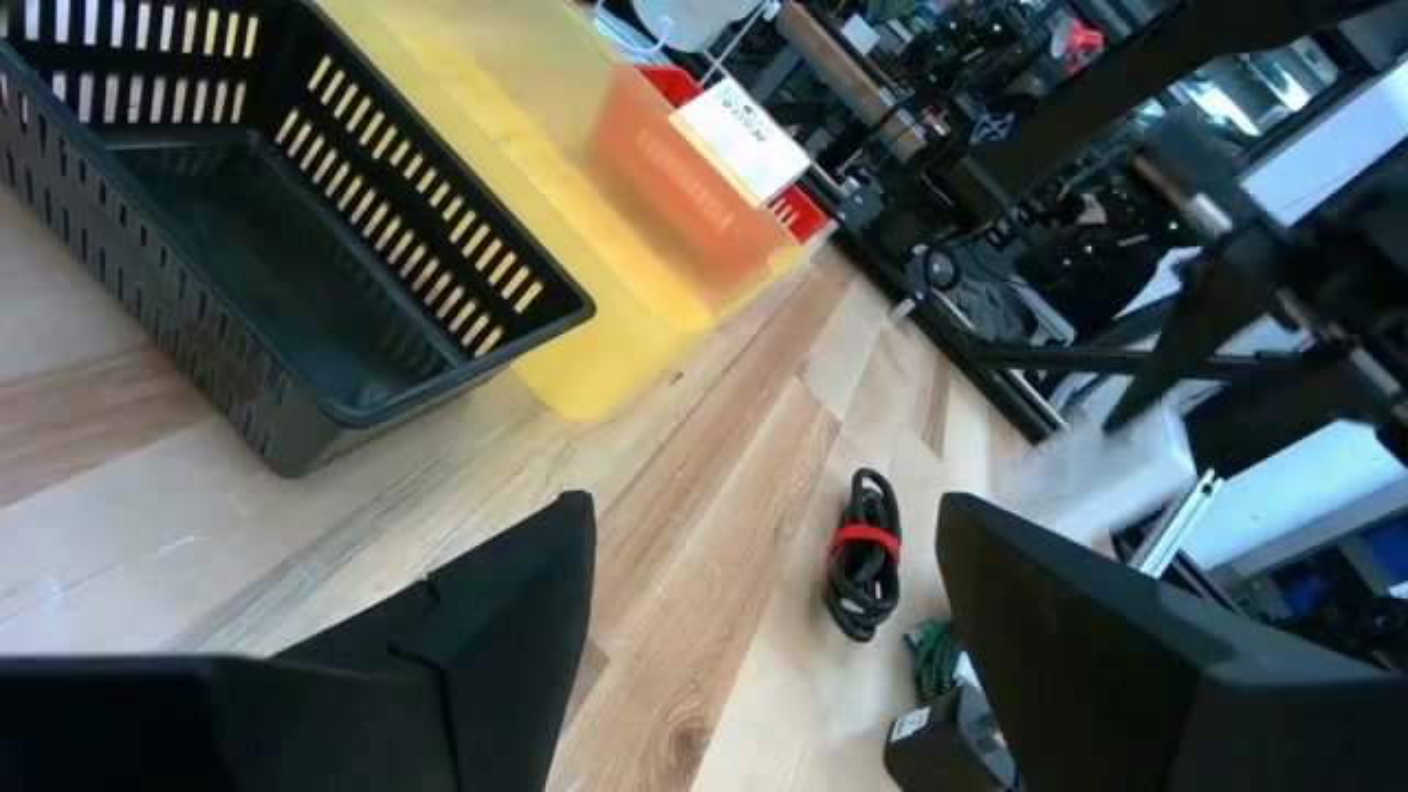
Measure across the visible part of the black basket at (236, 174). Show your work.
Physical span ≈ 11.1 cm
Opposite edges: (133, 314), (382, 80)
Span in pixels = √((382 − 133)² + (314 − 80)²) = 342 px
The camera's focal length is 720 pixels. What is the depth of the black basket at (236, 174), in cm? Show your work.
Distance from the camera = focal length × physical span ÷ span in pixels = 720 × 11.1 ÷ 342 = 23.4 cm
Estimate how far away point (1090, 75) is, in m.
0.54
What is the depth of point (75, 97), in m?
0.22
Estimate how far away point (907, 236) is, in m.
0.69
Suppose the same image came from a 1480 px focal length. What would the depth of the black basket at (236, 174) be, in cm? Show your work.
Distance from the camera = focal length × physical span ÷ span in pixels = 1480 × 11.1 ÷ 342 = 48.0 cm
